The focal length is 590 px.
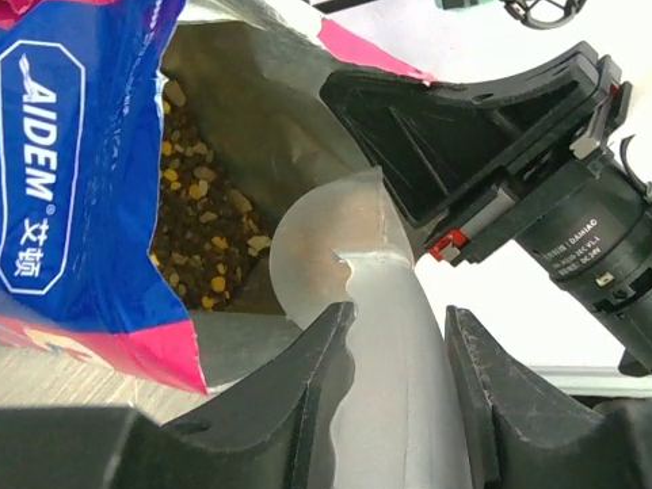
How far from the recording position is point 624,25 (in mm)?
537

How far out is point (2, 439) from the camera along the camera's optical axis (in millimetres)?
35

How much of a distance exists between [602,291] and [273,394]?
194mm

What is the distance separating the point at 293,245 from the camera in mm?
203

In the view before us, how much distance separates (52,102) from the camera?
182mm

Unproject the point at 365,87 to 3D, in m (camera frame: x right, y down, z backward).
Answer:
(0.018, -0.068, -0.254)

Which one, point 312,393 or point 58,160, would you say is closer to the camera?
point 312,393

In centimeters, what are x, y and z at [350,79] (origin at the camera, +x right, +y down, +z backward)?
(1.1, -7.3, -25.9)

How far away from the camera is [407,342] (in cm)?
12.8

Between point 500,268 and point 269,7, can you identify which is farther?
point 500,268

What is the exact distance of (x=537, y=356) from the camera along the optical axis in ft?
2.707

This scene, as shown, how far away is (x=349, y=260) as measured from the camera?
0.168m

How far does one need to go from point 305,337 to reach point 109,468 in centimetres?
7.9

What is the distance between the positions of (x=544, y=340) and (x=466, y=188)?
63.9cm

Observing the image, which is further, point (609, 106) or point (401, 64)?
point (401, 64)

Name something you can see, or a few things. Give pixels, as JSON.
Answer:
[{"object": "clear plastic scoop", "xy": [374, 251]}]

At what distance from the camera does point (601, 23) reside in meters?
0.544

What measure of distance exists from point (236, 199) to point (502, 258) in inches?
18.26
